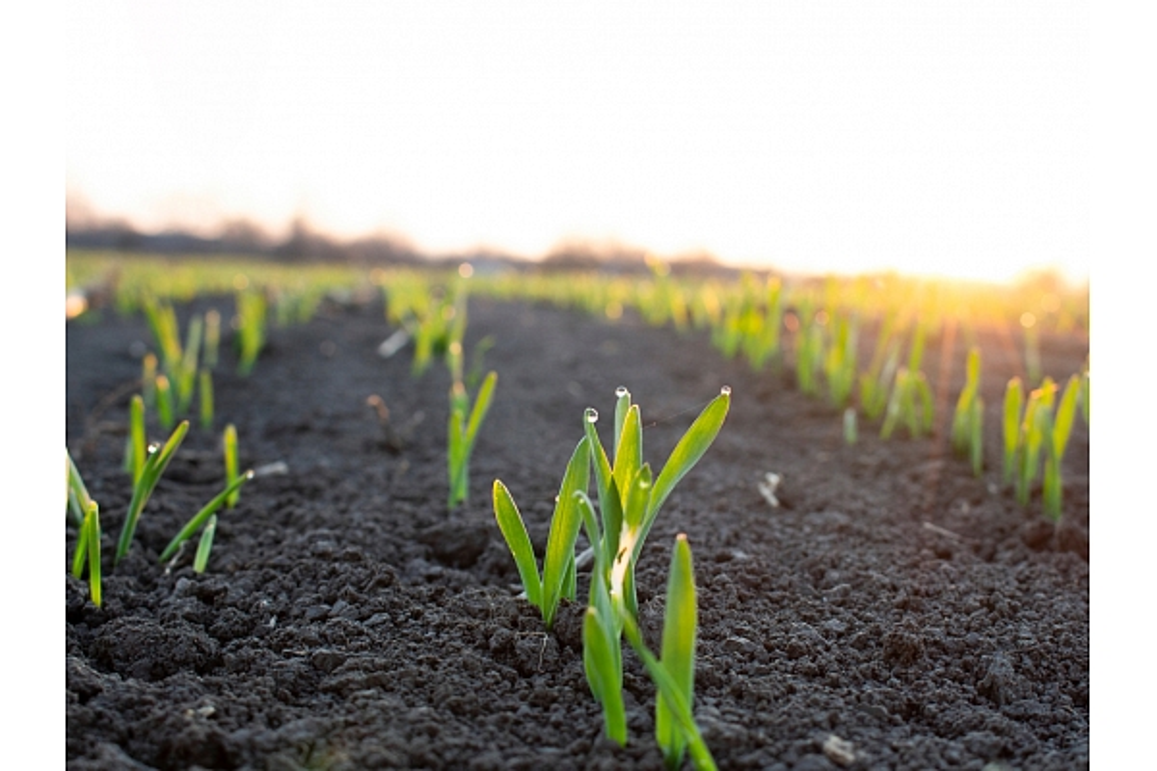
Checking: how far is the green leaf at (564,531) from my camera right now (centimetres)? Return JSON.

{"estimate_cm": 28.5}

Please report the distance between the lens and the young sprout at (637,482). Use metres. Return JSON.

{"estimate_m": 0.244}

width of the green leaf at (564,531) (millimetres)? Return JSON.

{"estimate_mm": 7}

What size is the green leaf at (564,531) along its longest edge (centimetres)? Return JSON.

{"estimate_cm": 4.9}

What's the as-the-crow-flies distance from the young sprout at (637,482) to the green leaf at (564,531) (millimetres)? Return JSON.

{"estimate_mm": 47}

